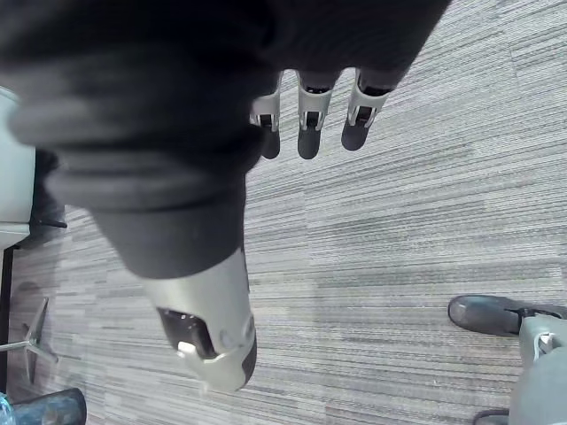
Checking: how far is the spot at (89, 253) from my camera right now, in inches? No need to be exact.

47 inches.

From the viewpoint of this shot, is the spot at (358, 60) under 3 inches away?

Yes.

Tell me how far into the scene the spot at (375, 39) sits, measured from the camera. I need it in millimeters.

54 millimeters.

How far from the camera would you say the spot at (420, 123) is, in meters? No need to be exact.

0.57 meters.

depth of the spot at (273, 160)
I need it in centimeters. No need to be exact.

75 centimeters.

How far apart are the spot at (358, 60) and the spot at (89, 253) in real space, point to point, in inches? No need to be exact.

56 inches.

